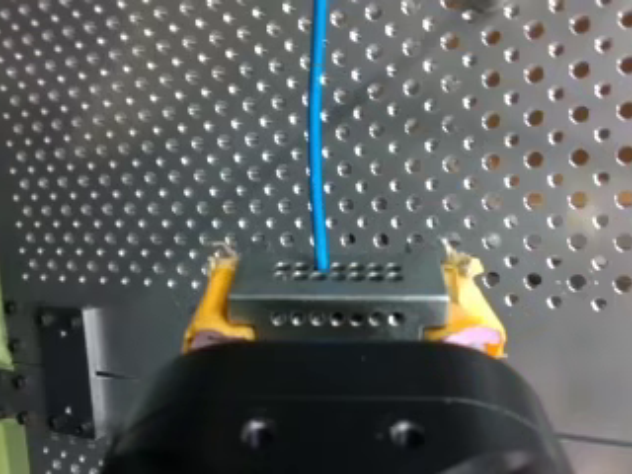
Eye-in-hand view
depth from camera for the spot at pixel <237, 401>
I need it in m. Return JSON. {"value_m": 0.077}
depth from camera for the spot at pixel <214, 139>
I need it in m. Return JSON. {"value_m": 0.366}
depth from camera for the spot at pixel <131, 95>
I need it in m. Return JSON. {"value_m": 0.390}
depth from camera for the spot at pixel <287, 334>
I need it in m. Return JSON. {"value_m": 0.114}
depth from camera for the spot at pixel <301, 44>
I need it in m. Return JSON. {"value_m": 0.331}
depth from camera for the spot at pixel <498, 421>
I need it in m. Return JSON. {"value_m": 0.074}
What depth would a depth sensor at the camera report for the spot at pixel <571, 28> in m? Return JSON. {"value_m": 0.270}
